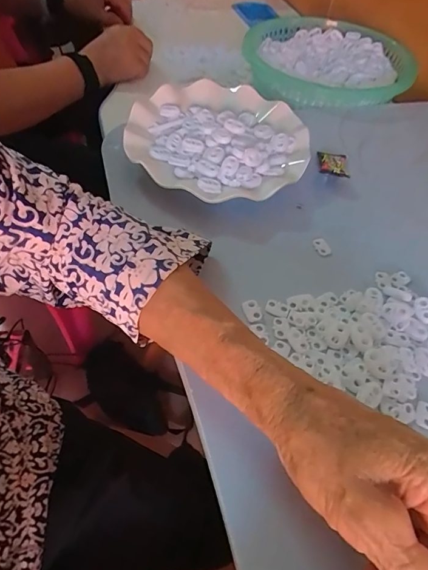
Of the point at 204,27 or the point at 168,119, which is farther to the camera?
the point at 204,27

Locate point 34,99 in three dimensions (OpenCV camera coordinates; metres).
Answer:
(-0.265, -0.274, 0.574)

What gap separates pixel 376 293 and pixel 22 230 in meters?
0.273

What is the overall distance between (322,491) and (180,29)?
3.253 feet

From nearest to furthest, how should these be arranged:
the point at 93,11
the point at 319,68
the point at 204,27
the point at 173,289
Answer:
the point at 173,289 < the point at 319,68 < the point at 93,11 < the point at 204,27

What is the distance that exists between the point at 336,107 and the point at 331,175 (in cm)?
15.5

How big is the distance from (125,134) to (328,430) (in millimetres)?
323

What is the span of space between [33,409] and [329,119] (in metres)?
0.490

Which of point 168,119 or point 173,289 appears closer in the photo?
point 173,289

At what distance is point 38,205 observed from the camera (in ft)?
0.853

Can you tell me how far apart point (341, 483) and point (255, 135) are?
13.42 inches

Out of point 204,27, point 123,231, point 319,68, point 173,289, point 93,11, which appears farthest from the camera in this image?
point 204,27

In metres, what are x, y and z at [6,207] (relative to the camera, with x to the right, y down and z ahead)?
(-0.129, -0.048, 0.243)

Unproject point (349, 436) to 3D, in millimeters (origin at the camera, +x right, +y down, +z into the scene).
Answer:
(60, 67, 174)

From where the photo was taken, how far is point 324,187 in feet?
1.331

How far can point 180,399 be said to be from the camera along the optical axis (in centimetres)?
99.7

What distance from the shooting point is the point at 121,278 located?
0.256 m

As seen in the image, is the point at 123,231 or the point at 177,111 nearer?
the point at 123,231

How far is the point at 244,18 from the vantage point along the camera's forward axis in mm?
918

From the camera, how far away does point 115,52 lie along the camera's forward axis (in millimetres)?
604

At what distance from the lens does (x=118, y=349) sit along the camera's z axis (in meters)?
1.024

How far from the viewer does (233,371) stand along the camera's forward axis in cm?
21.8

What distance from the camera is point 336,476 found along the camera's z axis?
0.166 meters
